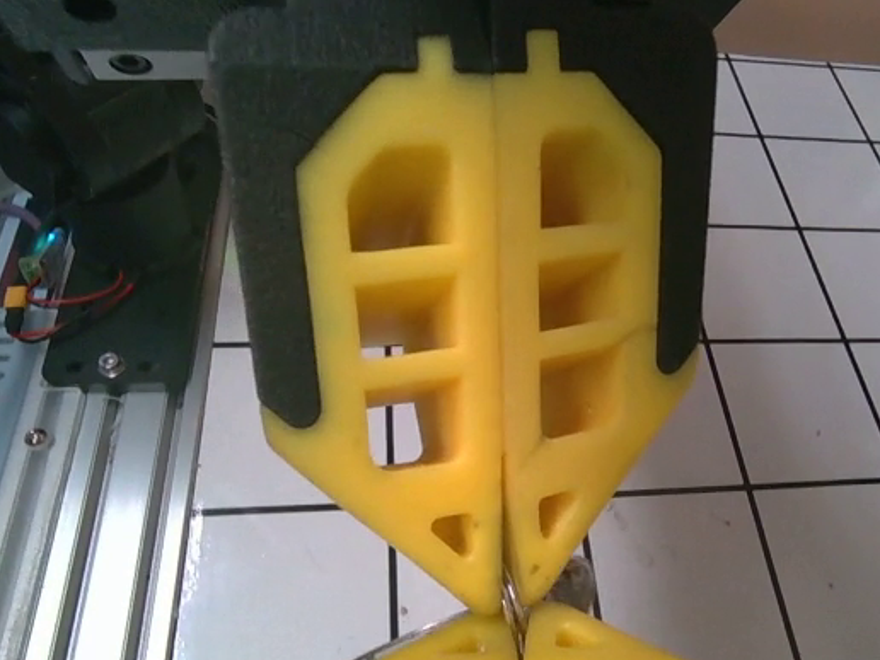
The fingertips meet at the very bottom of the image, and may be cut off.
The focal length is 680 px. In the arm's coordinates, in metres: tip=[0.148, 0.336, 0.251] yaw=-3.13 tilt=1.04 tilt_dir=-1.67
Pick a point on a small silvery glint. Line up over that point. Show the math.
Small silvery glint: pixel (514, 601)
Spot straight below the gripper: (519, 644)
Error right in the image ≈ -0.002 m
Error up in the image ≈ 0.004 m
Image right, in the arm's axes = (cos(yaw), sin(yaw)) = (cos(-3.13), sin(-3.13)) = (-1.000, -0.012)
Image up, in the arm's axes = (-sin(yaw), cos(yaw)) = (0.012, -1.000)
Move = error right · image right + error up · image up = -0.002 · (-1.000, -0.012) + 0.004 · (0.012, -1.000) = (0.002, -0.004) m
Goal = tip + move = (0.148, 0.336) + (0.002, -0.004) = (0.150, 0.332) m
Distance to move = √(0.002² + (-0.004)²) = 0.004 m
Lined up before the move (within 0.02 m)? 0.004 < 0.02, so yes
